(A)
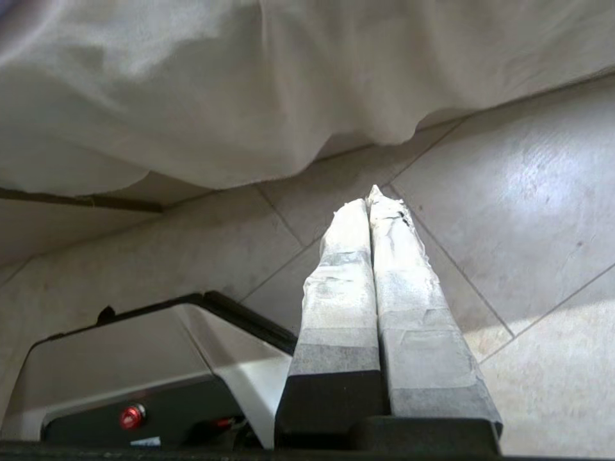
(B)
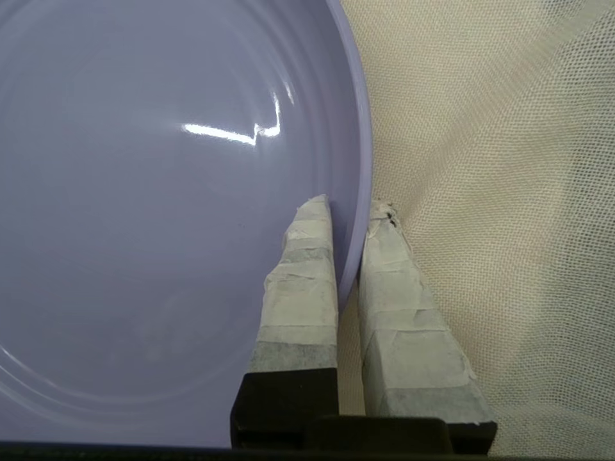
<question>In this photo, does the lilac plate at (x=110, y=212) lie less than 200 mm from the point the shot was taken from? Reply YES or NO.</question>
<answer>YES</answer>
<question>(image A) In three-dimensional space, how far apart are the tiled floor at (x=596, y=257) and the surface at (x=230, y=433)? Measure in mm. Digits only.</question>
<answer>612</answer>
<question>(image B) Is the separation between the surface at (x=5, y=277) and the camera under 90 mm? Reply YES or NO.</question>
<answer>NO</answer>
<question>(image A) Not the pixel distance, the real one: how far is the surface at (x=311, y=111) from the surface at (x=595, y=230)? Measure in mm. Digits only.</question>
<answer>545</answer>
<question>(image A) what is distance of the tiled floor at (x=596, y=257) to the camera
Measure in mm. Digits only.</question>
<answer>638</answer>
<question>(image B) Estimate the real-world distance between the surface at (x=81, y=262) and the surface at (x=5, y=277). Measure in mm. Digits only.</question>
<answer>31</answer>
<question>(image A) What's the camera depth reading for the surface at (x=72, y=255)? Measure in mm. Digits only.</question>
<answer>851</answer>
